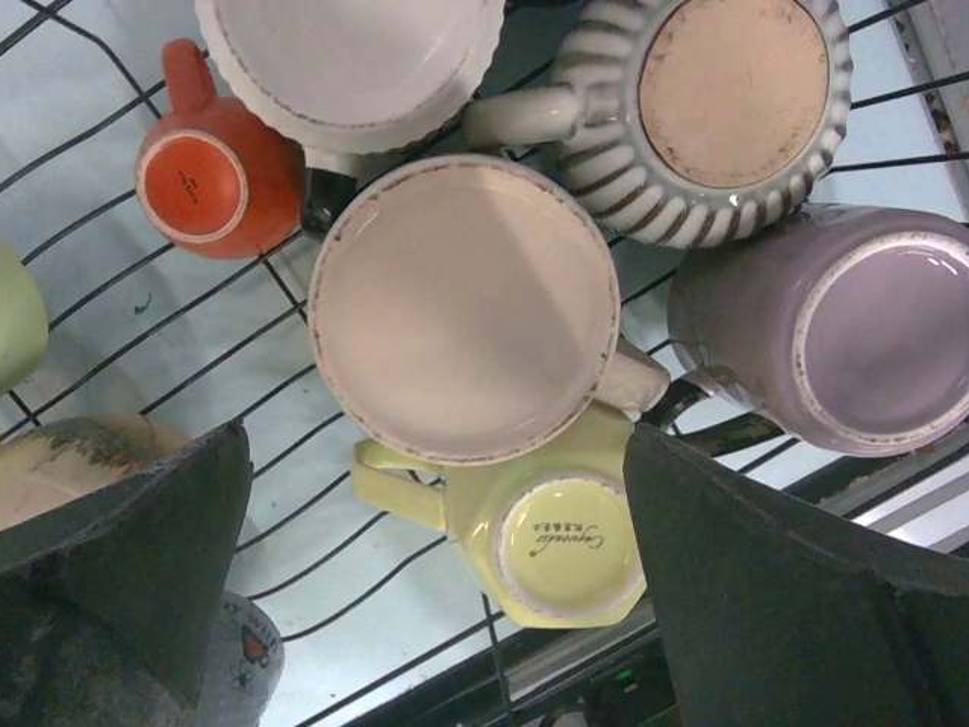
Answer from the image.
**If I poke the ribbed cup at (727, 114) on its left side, will it slide toward the centre of the photo?
1. yes
2. no**
2

**Putting the upturned cream cup at (462, 311) and the ribbed cup at (727, 114) in a lunchbox without changing their sideways order in the image, on which side does the ribbed cup at (727, 114) end up: right or left?
1. left
2. right**
2

**If a laser pointer held at the upturned cream cup at (462, 311) put its dot on the mauve cup at (856, 326), in which direction across the image was it shining, left or right?
1. left
2. right**
2

**When shrinking the frame from the right edge only, which survives the crop longest, the mauve cup at (856, 326) or the yellow-green cup at (560, 538)?
1. the yellow-green cup
2. the mauve cup**
1

